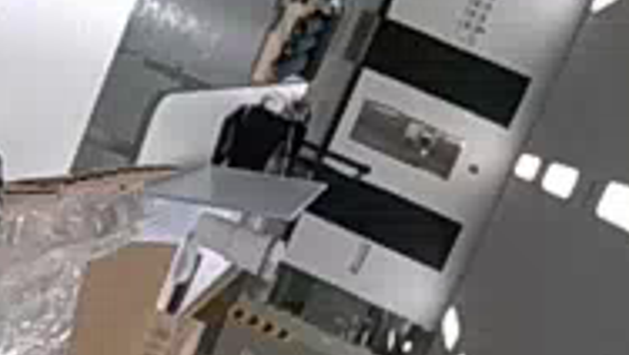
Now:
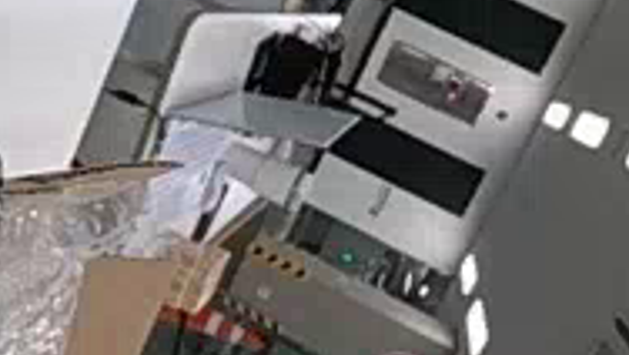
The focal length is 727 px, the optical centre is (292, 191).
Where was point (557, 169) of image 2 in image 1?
[530, 220]
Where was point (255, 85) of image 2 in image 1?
[223, 158]
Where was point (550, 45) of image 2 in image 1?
[517, 99]
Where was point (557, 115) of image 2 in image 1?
[527, 167]
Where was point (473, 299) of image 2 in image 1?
[457, 354]
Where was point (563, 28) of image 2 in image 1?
[528, 82]
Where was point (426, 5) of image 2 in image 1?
[395, 63]
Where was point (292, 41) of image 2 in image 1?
[258, 113]
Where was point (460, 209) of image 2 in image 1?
[438, 263]
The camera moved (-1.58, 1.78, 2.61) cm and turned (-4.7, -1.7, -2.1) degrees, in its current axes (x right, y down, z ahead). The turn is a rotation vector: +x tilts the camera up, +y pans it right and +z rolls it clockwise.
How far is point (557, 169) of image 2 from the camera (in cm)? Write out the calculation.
Same point in image 1: (530, 220)
Lens distortion: small
Corrected for the turn = (530, 220) rotated by (4.7, 1.7, 2.1) degrees = (554, 170)
Disparity in x = 554 - 557 = -3 px, too small to triangulate
Depth by eye ≈ 795.2 cm
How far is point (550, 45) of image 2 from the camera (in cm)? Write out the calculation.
Same point in image 1: (517, 99)
Lens distortion: small
Corrected for the turn = (517, 99) rotated by (4.7, 1.7, 2.1) degrees = (549, 45)
Disparity in x = 549 - 550 = -1 px, too small to triangulate
Depth by eye ≈ 1020.8 cm
